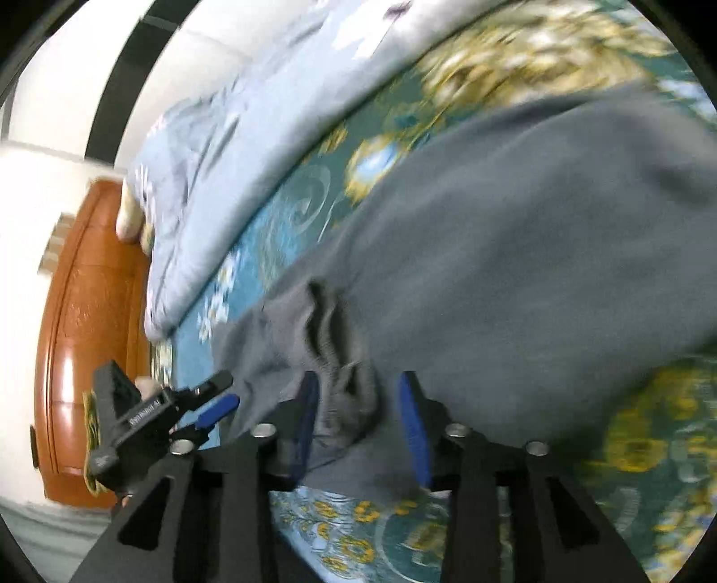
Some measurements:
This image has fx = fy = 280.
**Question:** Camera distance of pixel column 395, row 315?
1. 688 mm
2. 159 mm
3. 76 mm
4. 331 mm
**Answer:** 2.

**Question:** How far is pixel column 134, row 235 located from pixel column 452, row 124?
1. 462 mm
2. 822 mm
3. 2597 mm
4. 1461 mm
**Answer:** 4.

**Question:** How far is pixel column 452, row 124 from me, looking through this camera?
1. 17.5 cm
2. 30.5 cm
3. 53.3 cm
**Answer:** 1.

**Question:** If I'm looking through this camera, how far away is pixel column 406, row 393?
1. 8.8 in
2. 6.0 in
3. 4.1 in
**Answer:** 3.

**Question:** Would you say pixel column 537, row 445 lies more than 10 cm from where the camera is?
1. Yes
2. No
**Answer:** 2.

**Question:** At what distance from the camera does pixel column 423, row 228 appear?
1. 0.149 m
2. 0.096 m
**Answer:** 1.

